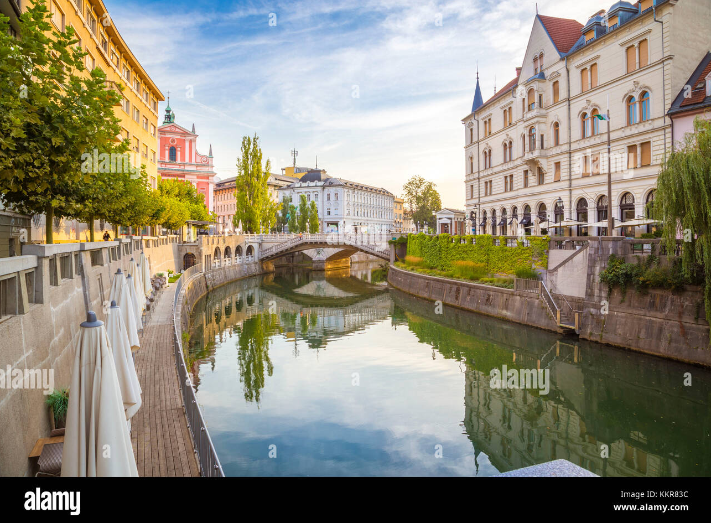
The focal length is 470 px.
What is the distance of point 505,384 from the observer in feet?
63.2

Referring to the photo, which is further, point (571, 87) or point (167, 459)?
point (571, 87)

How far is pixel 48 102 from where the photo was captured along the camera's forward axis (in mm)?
7897

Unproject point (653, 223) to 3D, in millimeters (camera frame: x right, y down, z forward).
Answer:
(16472, -2082, 26239)

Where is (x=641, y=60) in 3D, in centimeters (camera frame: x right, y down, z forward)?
(1849, -1301, 3071)

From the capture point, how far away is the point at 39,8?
25.5ft

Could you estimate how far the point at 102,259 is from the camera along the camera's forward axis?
52.5 feet

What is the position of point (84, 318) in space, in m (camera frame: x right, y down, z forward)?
(-7.07, 1.49, 12.41)

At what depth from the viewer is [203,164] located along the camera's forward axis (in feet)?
231

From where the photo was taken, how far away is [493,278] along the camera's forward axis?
32.7 metres

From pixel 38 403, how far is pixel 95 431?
266 cm

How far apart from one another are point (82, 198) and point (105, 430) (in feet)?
33.1

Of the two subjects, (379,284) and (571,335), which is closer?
(571,335)

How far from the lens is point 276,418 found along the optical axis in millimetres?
15111

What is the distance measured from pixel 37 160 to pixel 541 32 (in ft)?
140

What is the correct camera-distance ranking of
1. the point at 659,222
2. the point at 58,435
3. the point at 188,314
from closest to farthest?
the point at 58,435
the point at 659,222
the point at 188,314

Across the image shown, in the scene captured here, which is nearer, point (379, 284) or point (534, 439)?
point (534, 439)

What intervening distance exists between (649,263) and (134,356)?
20.9 metres

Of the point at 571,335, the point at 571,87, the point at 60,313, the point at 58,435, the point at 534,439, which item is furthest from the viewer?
the point at 571,87

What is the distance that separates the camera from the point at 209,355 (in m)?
23.4

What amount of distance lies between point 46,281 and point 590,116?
121ft

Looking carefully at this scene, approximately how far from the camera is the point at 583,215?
35.9 m

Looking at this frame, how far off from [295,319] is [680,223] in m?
23.8
